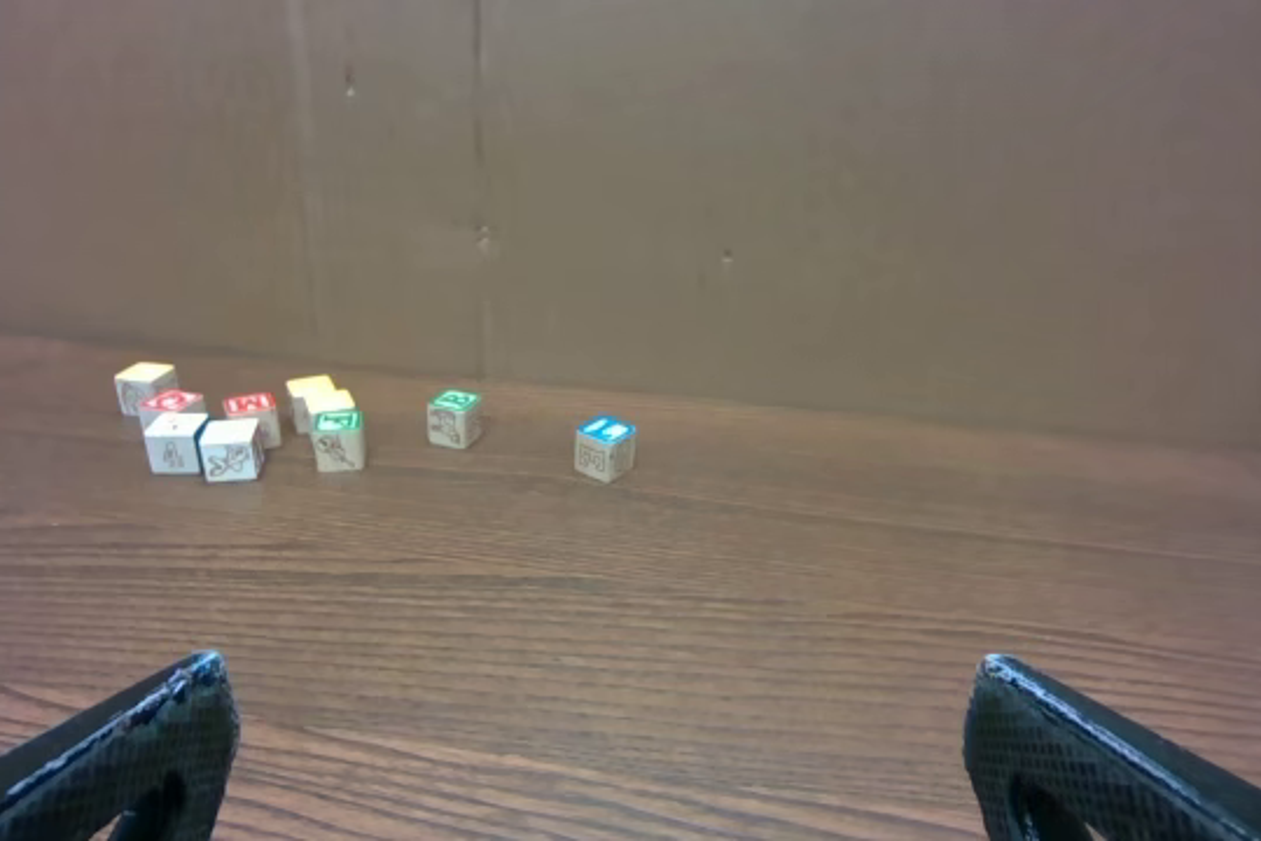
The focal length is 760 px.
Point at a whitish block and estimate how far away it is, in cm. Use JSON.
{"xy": [173, 433], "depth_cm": 47.3}
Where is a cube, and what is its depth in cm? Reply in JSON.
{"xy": [605, 435], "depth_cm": 49.2}
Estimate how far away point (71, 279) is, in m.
0.672
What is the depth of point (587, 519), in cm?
46.0
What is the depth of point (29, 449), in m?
0.503
